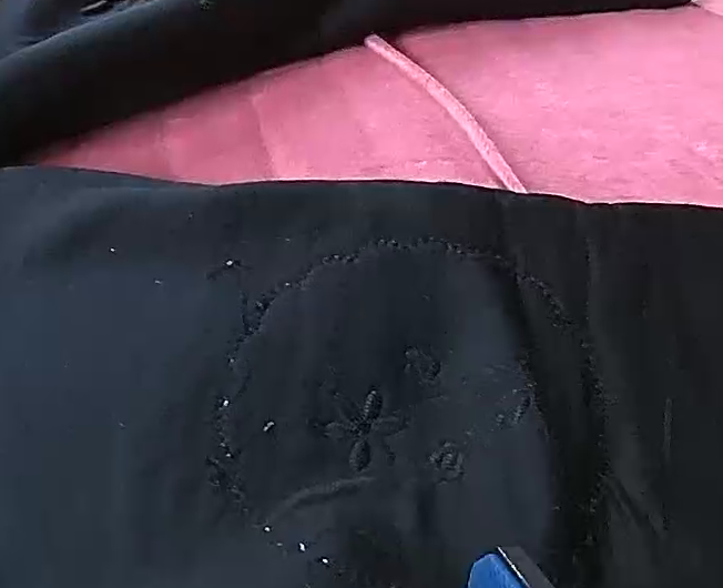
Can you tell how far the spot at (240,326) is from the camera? The depth is 25.0 cm.
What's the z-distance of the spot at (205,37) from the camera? Approximately 34.8 cm.
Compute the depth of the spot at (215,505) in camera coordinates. It's 20.6 cm away.
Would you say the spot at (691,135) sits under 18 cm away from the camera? No.
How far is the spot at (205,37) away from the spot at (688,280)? Estimated: 26.9 cm.
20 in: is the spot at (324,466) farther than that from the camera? No.
